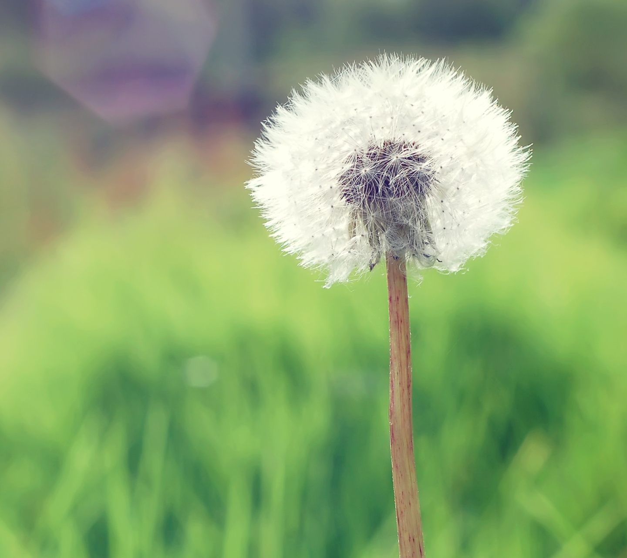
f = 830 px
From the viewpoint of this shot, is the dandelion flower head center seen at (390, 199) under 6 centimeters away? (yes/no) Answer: no
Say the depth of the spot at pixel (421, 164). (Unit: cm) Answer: 13.1 centimeters or so.
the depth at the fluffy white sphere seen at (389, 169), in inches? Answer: It's about 5.2 inches away.
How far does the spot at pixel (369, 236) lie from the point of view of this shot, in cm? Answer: Estimated at 13.2 centimeters.
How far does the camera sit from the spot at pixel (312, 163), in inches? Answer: I'd estimate 5.3 inches.
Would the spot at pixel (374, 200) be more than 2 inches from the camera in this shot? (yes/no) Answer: yes
